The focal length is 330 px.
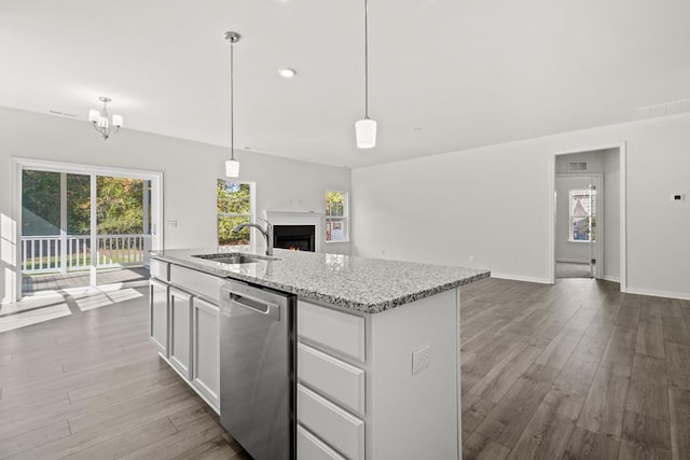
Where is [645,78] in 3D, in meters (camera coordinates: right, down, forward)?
(3.10, -1.57, 3.41)

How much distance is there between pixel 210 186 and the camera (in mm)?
6258

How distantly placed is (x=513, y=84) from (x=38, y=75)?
495cm

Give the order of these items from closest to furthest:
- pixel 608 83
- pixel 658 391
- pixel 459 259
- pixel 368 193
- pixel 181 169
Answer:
pixel 658 391 < pixel 608 83 < pixel 181 169 < pixel 459 259 < pixel 368 193

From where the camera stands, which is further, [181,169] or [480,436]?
[181,169]

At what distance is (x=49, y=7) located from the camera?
7.53 feet

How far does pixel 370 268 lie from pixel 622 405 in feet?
5.68

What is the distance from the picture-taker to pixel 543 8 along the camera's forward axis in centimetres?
230

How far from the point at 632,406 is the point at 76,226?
654cm

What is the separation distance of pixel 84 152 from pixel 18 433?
4.47 metres

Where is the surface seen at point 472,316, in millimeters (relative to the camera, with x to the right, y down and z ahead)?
(1445, 975, 3732)

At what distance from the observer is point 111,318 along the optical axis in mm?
3717

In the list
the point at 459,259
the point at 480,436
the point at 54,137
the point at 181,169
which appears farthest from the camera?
the point at 459,259

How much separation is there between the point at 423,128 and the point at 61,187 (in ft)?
18.0

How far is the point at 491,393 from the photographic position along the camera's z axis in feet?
6.81

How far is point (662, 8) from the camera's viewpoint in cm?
229

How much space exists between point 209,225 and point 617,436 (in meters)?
6.13

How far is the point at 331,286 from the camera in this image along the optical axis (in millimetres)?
1197

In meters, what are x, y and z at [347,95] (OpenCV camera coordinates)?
(0.03, -1.59, 3.88)

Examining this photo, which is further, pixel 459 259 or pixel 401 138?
pixel 459 259

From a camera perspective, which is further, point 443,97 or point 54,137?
point 54,137

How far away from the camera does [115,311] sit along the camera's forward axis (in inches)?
157

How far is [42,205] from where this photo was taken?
4680mm
